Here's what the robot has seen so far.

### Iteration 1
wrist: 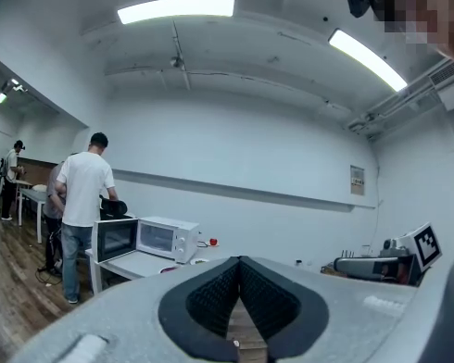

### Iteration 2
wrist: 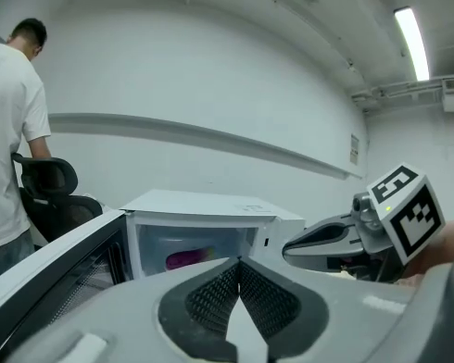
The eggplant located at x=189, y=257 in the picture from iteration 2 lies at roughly 0.38 m from the camera.
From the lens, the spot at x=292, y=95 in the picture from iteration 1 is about 2.14 m away.
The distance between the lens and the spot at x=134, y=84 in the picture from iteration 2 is 1.03 m.
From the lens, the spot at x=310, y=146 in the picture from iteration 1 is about 2.21 m away.
